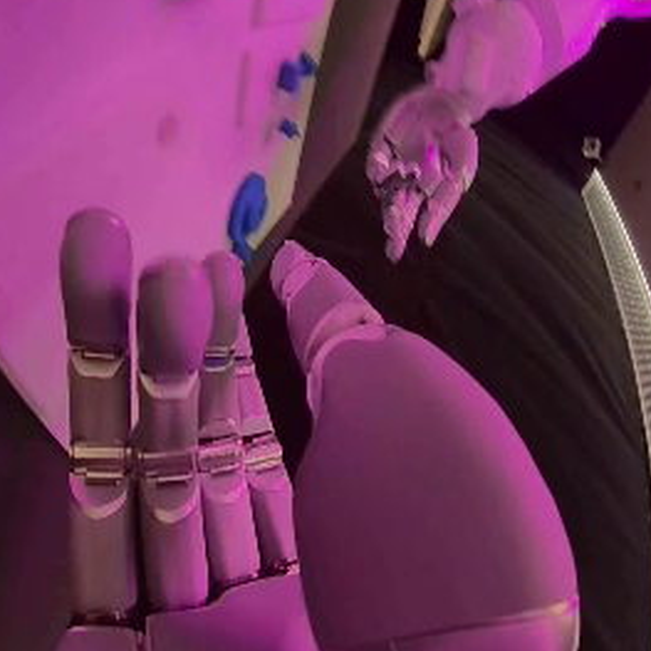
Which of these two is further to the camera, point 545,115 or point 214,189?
point 545,115

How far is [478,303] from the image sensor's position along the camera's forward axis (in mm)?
1074

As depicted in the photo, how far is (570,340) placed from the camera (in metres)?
1.251

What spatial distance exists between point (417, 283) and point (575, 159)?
2.554 meters

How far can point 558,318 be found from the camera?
4.206 feet

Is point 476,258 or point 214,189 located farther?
point 476,258

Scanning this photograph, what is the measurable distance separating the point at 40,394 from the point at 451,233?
1.263 meters

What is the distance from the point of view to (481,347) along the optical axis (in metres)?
0.975

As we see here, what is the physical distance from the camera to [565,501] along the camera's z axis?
2.759ft

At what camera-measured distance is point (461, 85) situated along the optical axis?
0.286 meters

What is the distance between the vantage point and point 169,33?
0.141m

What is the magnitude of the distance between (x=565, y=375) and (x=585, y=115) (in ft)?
7.102

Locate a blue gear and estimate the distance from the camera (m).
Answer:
(246, 206), 0.312 m

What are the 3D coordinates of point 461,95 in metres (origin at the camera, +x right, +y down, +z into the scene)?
(0.135, -0.187, 0.294)

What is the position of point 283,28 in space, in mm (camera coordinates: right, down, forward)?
(-33, -198, 239)

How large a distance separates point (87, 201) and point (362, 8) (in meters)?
0.448

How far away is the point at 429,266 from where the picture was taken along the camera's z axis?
1.048 meters

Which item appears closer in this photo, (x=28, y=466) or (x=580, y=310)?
(x=28, y=466)
